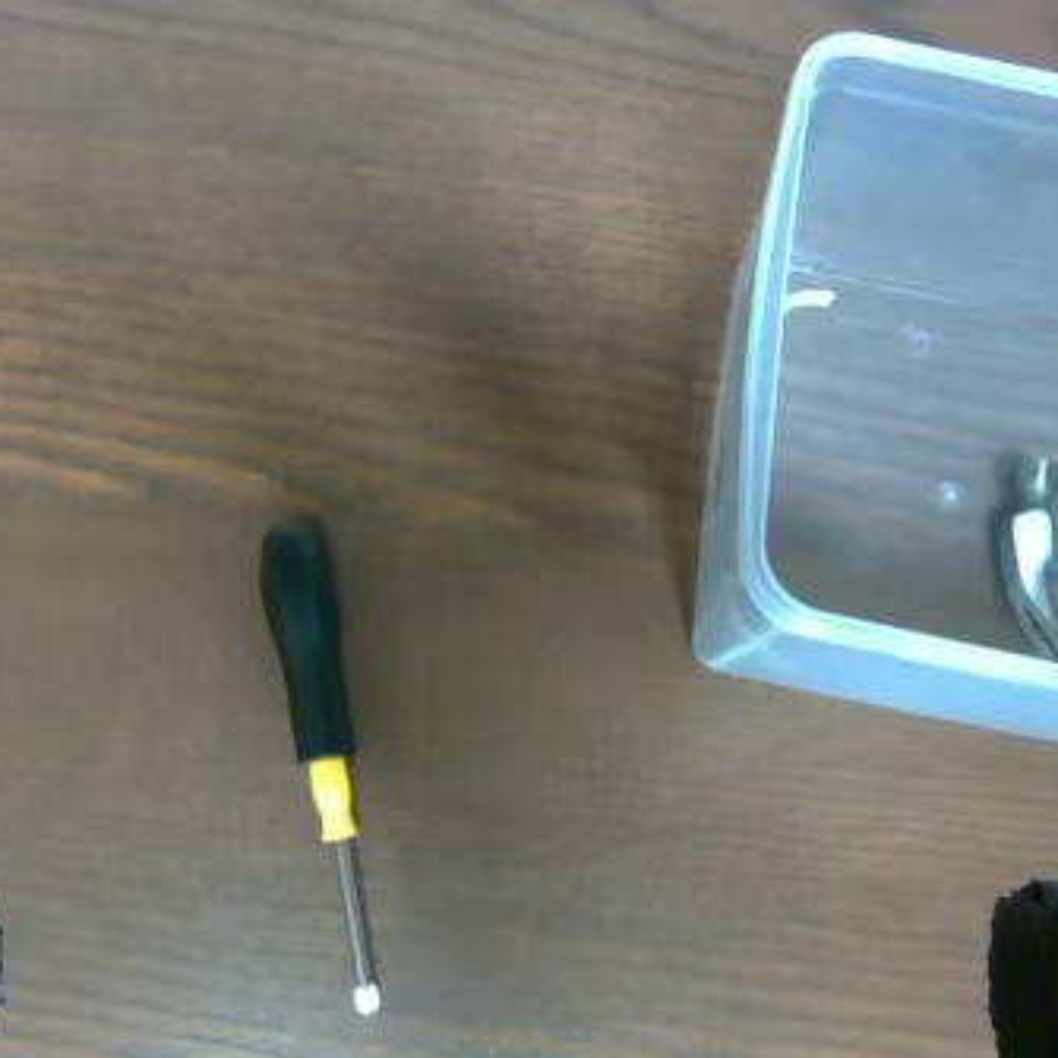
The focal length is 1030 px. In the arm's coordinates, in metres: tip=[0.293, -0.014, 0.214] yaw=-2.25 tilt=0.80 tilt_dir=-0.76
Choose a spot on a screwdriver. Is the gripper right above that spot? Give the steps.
Screwdriver: at (295, 573)
Going straight down, the gripper lands at: (427, 933)
Offset right in the picture ≈ -0.045 m
Offset up in the picture ≈ 0.108 m
Picture right, in the arm's axes = (cos(yaw), sin(yaw)) = (cos(-2.25), sin(-2.25)) = (-0.628, -0.778)
Picture up, in the arm's axes = (-sin(yaw), cos(yaw)) = (0.778, -0.628)
Move = offset right × picture right + offset up × picture up = -0.045 × (-0.628, -0.778) + 0.108 × (0.778, -0.628) = (0.112, -0.033) m
Target = tip + move = (0.293, -0.014) + (0.112, -0.033) = (0.405, -0.047) m
Length of the move = √(0.112² + (-0.033)²) = 0.117 m
Lined up (within 0.02 m)? 0.117 ≥ 0.02, so no
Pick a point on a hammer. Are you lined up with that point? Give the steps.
Hammer: at (1040, 551)
Going straight down, the gripper lands at: (427, 933)
Offset right in the picture ≈ 0.206 m
Offset up in the picture ≈ 0.124 m
Picture right, in the arm's axes = (cos(yaw), sin(yaw)) = (cos(-2.25), sin(-2.25)) = (-0.628, -0.778)
Picture up, in the arm's axes = (-sin(yaw), cos(yaw)) = (0.778, -0.628)
Move = offset right × picture right + offset up × picture up = 0.206 × (-0.628, -0.778) + 0.124 × (0.778, -0.628) = (-0.033, -0.238) m
Target = tip + move = (0.293, -0.014) + (-0.033, -0.238) = (0.260, -0.252) m
Length of the move = √((-0.033)² + (-0.238)²) = 0.240 m
Lined up (within 0.02 m)? 0.240 ≥ 0.02, so no
